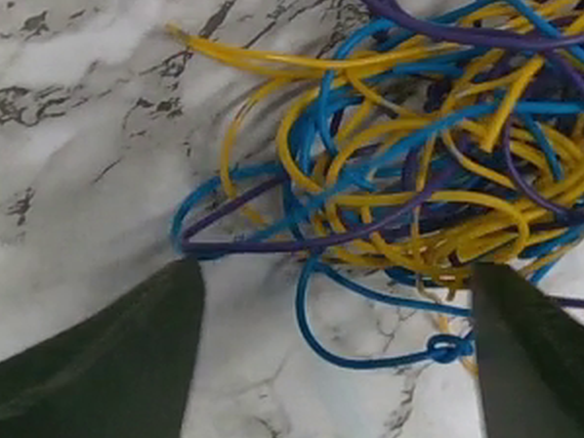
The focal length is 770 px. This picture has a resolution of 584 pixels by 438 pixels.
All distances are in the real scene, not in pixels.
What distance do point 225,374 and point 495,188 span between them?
7.6cm

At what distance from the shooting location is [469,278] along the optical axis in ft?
0.50

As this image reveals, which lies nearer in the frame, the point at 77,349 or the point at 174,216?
the point at 77,349

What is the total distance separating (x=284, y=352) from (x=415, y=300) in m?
0.03

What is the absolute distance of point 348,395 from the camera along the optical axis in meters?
0.19

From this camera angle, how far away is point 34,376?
0.09 meters

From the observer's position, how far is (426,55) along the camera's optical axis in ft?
0.50

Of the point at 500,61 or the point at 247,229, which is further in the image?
the point at 247,229

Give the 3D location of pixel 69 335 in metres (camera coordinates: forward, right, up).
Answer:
(0.107, -0.029, -0.015)

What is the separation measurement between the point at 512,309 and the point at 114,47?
9.1 cm

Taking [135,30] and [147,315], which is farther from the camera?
[135,30]

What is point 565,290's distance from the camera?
0.20m

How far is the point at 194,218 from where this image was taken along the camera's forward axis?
0.17 metres

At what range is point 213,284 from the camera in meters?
0.17

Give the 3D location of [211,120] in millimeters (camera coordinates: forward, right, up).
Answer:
(161, -16, 21)

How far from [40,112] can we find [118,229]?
2.8cm

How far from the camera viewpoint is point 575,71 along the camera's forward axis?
13.7 centimetres
